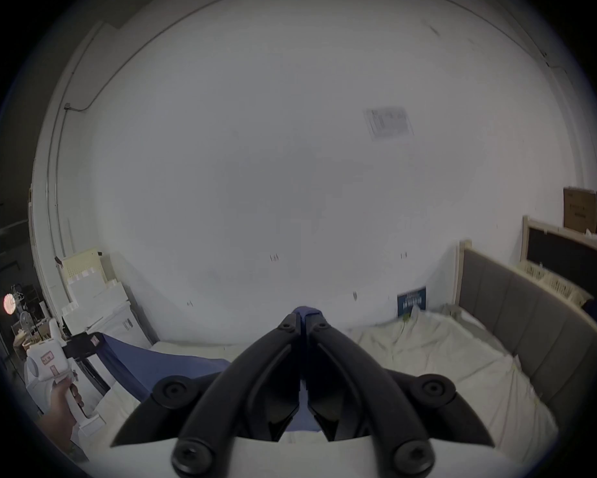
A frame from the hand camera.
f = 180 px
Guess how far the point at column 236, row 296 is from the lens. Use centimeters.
Approx. 90.9 cm.
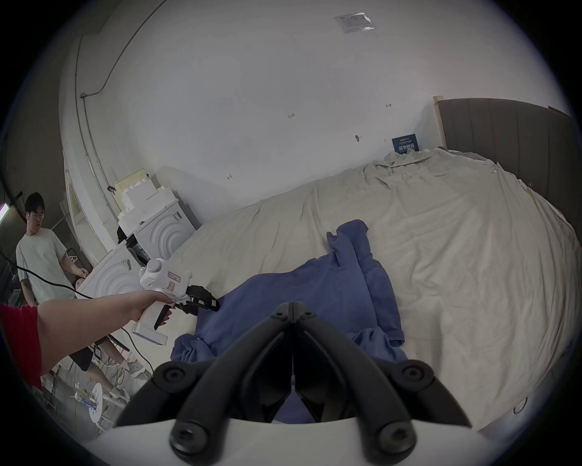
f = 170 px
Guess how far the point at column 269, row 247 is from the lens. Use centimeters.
Approx. 58.7 cm.
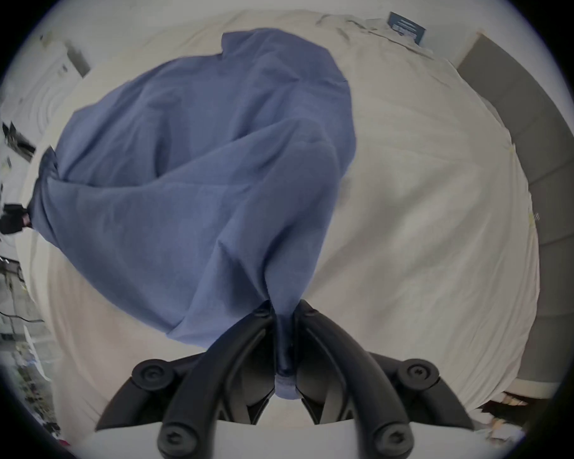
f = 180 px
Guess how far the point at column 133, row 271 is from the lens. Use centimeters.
Approx. 11.1 cm.
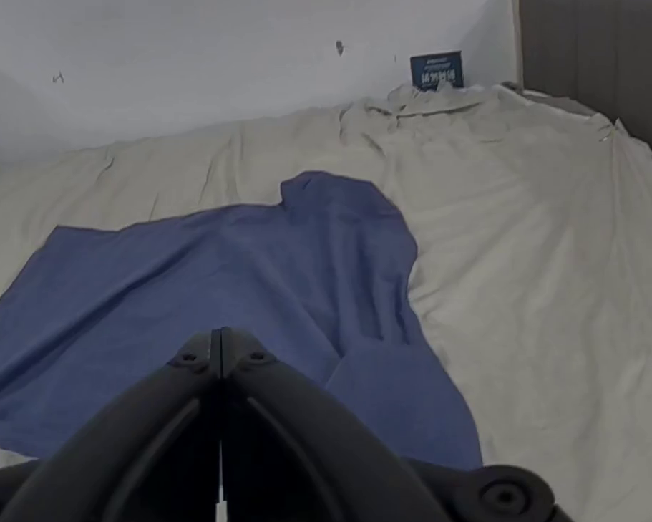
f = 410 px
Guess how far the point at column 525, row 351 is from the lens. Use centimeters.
Approx. 40.4 cm.
